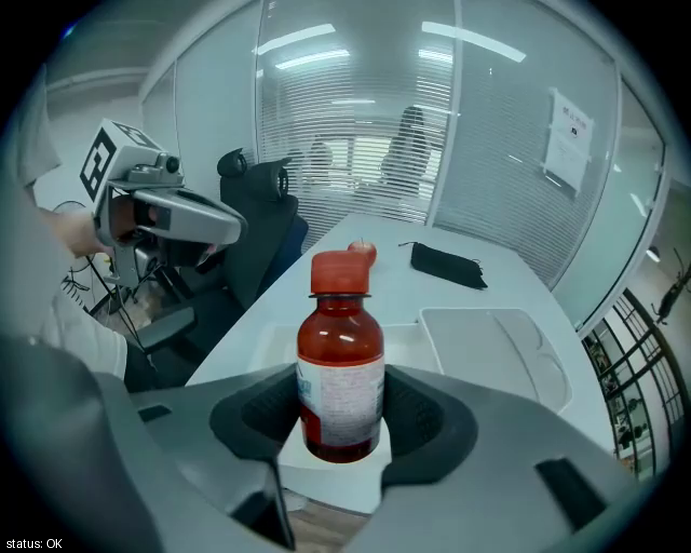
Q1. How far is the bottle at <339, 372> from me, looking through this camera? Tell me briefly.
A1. It's 6.3 cm away.

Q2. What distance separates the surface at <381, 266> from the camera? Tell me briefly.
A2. I'd estimate 45.6 cm.

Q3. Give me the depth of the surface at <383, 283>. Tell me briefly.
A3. That's 39.4 cm.

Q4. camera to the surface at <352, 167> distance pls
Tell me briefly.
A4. About 74.7 cm.

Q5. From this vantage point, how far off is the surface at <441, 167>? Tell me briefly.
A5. Looks like 60.9 cm.

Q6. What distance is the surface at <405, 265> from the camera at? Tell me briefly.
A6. 46.8 cm or so.

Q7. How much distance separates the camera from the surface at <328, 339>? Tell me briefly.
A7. Maybe 6.6 cm.

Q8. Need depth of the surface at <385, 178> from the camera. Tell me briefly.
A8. Close to 73.3 cm.

